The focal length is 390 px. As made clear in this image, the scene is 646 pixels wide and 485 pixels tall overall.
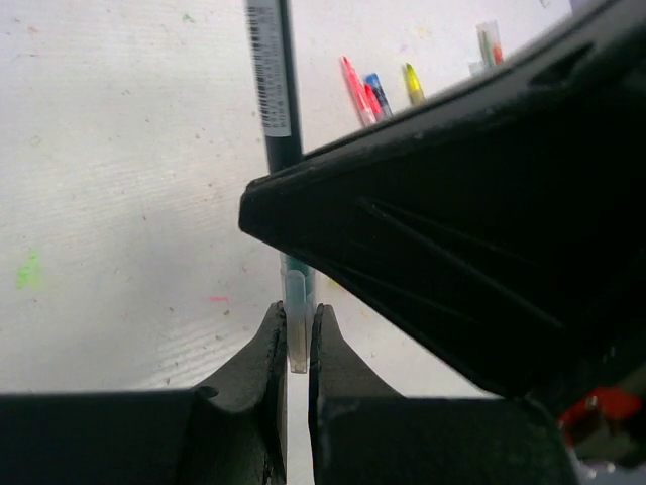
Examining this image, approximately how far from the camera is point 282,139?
9.5 centimetres

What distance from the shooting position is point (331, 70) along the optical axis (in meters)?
0.307

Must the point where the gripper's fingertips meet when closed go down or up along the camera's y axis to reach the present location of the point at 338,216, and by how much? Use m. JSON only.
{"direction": "up", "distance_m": 0.031}

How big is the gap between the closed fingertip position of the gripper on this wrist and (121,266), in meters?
0.125

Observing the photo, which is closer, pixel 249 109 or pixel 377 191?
pixel 377 191

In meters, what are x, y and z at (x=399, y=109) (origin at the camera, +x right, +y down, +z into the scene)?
(0.061, -0.119, 0.344)

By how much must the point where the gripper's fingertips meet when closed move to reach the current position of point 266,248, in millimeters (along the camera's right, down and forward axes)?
(-33, -23, 115)

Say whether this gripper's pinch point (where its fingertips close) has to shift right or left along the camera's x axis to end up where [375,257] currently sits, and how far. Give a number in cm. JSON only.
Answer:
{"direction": "right", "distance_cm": 1.9}

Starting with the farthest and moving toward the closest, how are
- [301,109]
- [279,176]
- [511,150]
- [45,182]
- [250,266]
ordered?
[301,109]
[250,266]
[45,182]
[279,176]
[511,150]

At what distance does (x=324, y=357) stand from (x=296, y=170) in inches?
1.78

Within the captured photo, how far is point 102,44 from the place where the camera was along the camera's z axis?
218 millimetres

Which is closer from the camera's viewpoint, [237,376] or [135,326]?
[237,376]

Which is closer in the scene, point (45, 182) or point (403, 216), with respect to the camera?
point (403, 216)

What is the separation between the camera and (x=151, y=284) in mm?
221

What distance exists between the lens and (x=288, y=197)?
0.313 feet

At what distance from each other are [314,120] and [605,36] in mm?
250

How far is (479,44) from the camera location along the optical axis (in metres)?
0.424

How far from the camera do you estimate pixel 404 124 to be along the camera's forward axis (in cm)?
8.3

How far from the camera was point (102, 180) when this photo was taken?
213 millimetres

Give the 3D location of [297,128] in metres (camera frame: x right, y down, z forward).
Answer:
(-0.008, -0.028, 0.095)

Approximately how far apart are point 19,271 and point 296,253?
0.166 metres

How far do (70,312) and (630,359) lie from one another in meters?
0.227

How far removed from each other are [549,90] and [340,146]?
46 millimetres

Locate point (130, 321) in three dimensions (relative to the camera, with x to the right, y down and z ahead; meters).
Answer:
(-0.109, 0.041, 0.214)

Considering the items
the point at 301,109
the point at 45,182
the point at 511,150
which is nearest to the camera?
the point at 511,150

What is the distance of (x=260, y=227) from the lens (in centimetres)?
10.4
